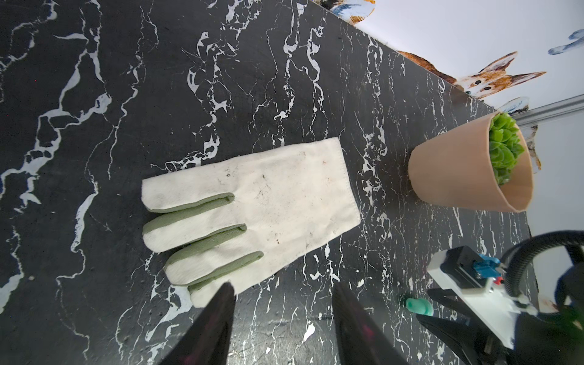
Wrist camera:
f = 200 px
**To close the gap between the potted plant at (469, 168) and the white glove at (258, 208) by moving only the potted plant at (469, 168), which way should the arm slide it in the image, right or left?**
left

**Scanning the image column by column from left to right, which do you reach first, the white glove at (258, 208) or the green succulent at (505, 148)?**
the white glove

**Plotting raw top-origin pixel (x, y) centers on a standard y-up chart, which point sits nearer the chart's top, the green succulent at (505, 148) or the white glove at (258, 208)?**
the white glove

